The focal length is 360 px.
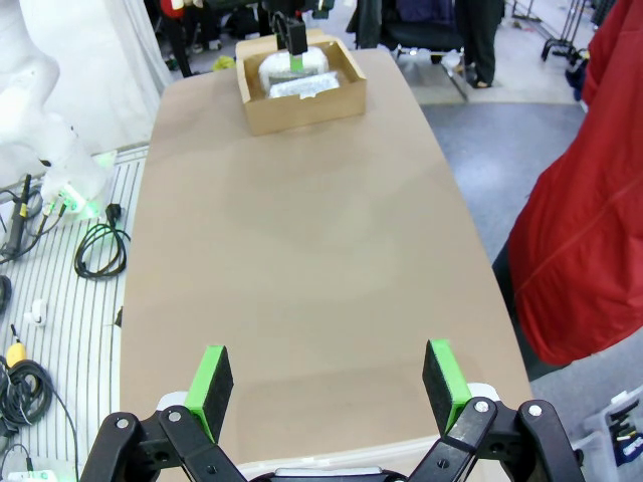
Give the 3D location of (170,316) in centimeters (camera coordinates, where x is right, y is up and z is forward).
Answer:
(-23.4, -10.7, 52.7)

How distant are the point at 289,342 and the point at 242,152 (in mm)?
391

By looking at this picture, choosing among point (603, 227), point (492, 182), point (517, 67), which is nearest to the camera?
point (603, 227)

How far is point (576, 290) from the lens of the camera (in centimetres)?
47.2

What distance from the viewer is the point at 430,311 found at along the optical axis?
508 millimetres

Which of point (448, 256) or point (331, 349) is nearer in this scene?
point (331, 349)

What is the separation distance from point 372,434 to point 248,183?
1.528 ft

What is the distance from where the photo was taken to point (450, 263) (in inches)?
21.43

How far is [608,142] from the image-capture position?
1.216ft

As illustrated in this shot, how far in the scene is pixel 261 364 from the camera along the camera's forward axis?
1.586ft

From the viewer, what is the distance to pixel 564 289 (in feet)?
1.639

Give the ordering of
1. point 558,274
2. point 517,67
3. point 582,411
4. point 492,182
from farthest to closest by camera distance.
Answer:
point 517,67 → point 492,182 → point 582,411 → point 558,274

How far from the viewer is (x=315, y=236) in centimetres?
58.4

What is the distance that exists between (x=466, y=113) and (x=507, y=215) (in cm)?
77.9

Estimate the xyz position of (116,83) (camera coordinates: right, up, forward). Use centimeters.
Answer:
(-108.1, 86.1, 157.7)

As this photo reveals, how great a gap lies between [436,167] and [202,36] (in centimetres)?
269.2

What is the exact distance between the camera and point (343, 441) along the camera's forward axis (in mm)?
425

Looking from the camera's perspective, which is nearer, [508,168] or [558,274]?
[558,274]

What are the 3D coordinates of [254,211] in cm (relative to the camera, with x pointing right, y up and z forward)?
(-11.4, 6.2, 61.7)

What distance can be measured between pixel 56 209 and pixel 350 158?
749 mm

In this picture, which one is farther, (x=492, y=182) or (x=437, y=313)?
(x=492, y=182)

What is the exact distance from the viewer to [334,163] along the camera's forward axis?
66.3 cm

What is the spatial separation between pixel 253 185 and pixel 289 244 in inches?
5.76
